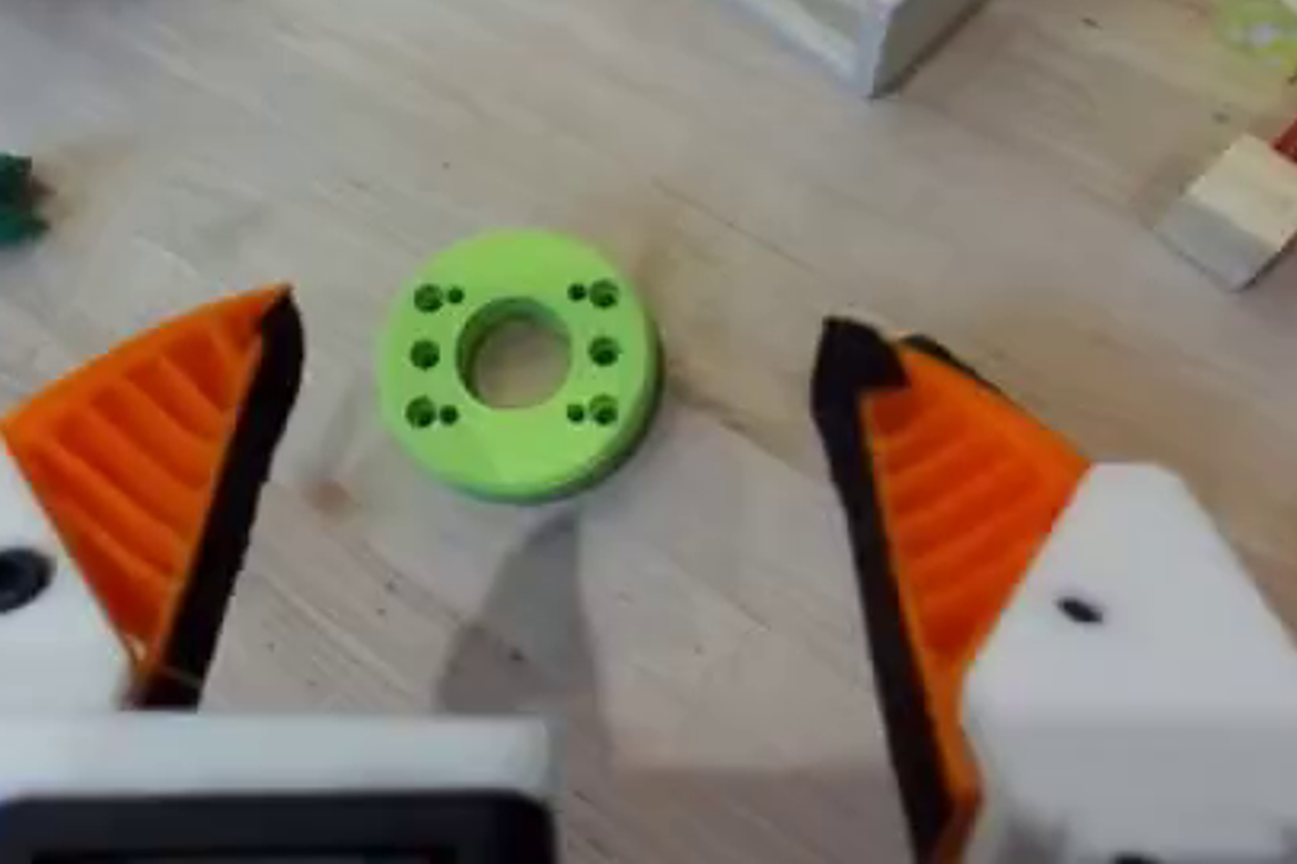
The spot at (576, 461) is 20 millimeters above the table.
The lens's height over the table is 365 millimeters.
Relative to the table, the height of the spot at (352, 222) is 0 millimeters.
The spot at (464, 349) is 15 millimeters above the table.
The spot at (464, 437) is 19 millimeters above the table.
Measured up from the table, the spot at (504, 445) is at 20 millimeters.
